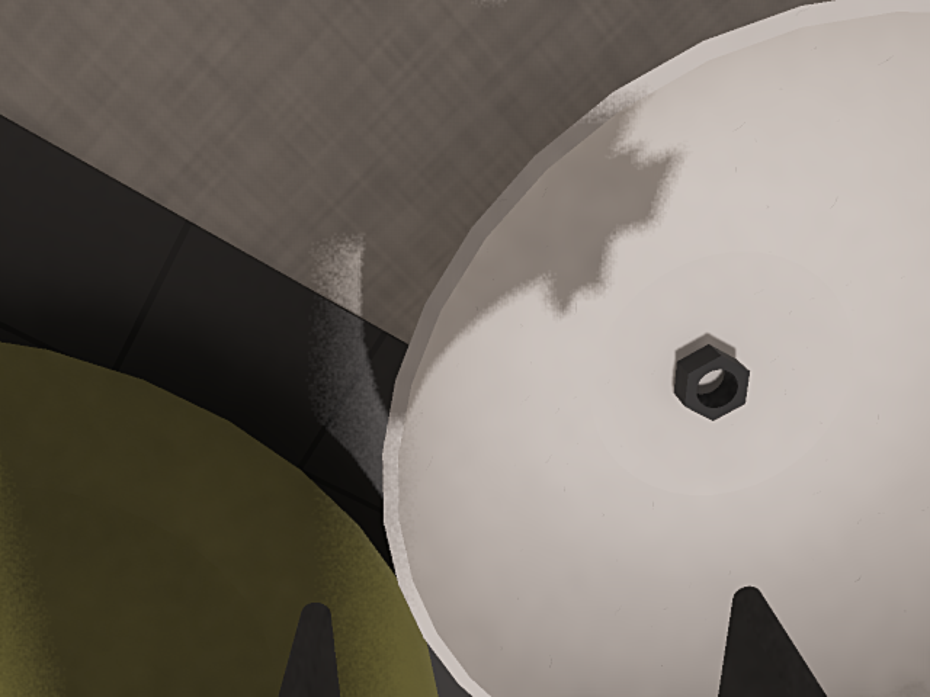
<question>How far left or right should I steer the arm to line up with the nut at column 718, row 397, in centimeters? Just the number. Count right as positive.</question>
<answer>+6.0</answer>
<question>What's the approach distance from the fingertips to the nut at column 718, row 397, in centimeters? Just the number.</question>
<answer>8.8</answer>
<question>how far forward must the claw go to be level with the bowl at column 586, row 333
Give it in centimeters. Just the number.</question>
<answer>9.0</answer>
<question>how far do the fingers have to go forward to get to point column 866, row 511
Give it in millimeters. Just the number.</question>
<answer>85</answer>
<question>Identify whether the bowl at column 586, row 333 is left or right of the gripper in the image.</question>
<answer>right</answer>
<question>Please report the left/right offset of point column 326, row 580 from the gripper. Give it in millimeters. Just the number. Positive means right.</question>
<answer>-45</answer>
